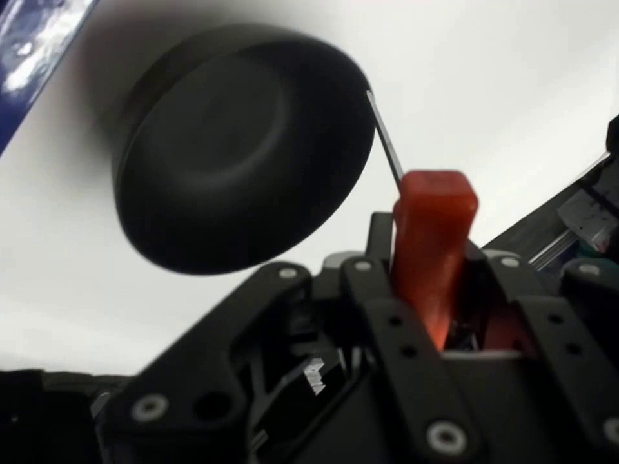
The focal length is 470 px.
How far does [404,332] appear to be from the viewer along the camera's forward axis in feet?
0.29

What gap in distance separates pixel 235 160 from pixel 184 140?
0.04 m

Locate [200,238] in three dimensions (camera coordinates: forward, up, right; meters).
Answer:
(0.318, -0.004, -0.072)

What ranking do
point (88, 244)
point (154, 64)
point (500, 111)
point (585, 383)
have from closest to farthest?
point (585, 383) → point (154, 64) → point (88, 244) → point (500, 111)

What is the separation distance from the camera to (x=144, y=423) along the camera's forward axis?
77 mm

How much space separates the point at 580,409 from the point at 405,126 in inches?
14.50

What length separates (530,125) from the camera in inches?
20.10

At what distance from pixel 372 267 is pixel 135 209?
0.636ft

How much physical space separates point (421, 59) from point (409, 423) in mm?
348

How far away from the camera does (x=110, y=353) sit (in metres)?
0.45

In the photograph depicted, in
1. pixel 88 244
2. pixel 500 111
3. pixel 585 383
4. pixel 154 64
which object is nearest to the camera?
pixel 585 383

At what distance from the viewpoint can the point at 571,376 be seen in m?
0.08

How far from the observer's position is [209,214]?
32.8 cm

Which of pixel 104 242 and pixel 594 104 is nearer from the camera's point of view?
pixel 104 242

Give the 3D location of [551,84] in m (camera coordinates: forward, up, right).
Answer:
(0.475, 0.152, 0.249)

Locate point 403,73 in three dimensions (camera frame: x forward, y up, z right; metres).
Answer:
(0.370, 0.125, 0.075)

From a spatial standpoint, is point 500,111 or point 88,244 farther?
point 500,111

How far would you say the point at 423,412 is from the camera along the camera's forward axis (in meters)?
0.07

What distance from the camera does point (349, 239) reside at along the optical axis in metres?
0.49

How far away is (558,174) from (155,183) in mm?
555

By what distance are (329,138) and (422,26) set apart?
0.380 ft

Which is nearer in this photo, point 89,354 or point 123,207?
point 123,207

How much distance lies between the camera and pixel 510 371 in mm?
88
